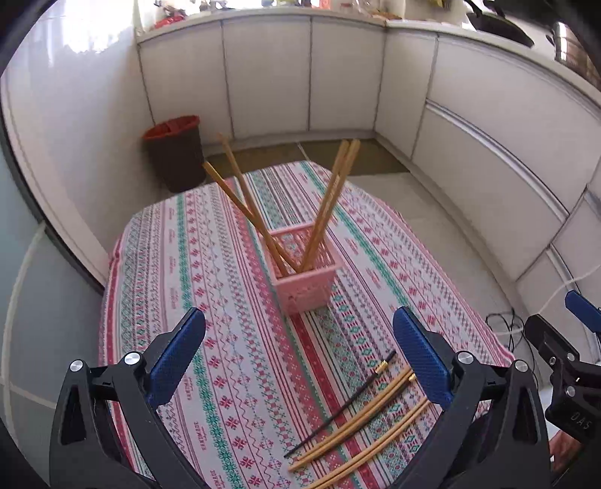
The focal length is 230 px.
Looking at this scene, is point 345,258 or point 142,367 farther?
point 345,258

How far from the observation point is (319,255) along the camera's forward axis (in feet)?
0.931

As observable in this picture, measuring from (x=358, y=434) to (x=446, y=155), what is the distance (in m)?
0.943

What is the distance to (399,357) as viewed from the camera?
10.57 inches

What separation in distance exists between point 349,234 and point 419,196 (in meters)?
0.704

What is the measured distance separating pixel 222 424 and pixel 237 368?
0.267 feet

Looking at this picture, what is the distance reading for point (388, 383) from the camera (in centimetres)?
24.6

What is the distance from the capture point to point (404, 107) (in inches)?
34.99

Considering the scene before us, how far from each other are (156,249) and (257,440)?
370 millimetres

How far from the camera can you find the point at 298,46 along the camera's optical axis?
0.772 metres

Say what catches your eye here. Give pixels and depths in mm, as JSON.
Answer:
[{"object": "pink basket", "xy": [304, 286], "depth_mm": 254}]

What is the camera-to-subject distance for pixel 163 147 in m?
0.740

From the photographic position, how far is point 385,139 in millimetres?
1163

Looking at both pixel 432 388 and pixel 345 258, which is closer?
pixel 432 388

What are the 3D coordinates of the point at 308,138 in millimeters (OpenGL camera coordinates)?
(42, 598, -1203)

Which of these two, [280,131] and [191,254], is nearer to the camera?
[191,254]

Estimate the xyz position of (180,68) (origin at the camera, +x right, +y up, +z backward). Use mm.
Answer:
(-540, 799, -706)

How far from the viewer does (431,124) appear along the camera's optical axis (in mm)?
759
